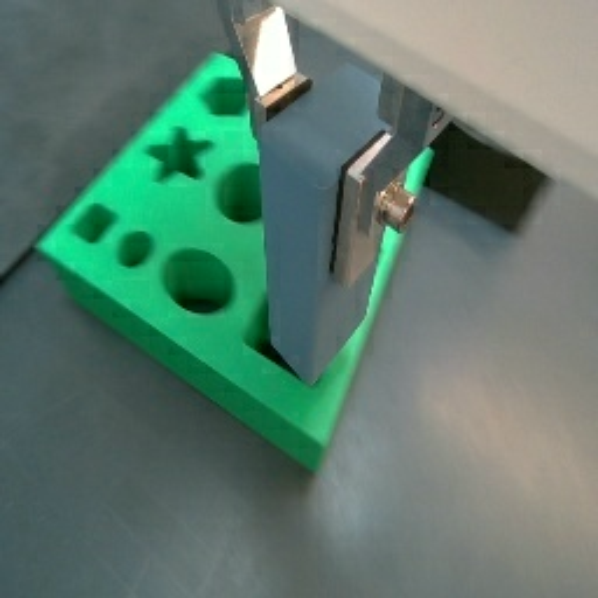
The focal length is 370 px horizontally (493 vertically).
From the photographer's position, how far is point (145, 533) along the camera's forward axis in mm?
231

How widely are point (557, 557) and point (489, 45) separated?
0.27m

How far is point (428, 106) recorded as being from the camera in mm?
92

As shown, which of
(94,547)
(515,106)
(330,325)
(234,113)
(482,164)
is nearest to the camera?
(515,106)

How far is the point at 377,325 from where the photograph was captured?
0.30 metres

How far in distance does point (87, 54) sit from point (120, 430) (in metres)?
0.28

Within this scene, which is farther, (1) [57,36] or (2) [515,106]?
(1) [57,36]

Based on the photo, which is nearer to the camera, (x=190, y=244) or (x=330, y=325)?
(x=330, y=325)

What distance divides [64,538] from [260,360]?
149mm

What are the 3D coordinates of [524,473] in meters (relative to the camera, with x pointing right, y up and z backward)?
(0.164, -0.091, -0.255)

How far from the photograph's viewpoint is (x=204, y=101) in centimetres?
35.3

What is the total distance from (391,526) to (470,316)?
0.498ft

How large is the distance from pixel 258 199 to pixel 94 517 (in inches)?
8.74

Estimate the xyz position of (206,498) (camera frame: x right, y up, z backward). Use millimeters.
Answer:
(-56, -98, -241)

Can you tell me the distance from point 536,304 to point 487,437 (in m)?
0.12

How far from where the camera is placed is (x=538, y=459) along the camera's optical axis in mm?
260

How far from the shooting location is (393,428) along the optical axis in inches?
10.48

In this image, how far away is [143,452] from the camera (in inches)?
9.94

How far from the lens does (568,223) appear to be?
1.191 feet

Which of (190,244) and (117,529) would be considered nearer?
(117,529)

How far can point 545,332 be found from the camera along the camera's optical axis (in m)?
0.31

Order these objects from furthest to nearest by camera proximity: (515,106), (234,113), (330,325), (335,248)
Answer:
1. (234,113)
2. (330,325)
3. (335,248)
4. (515,106)

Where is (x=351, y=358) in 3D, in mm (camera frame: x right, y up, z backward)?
(38, -27, -234)
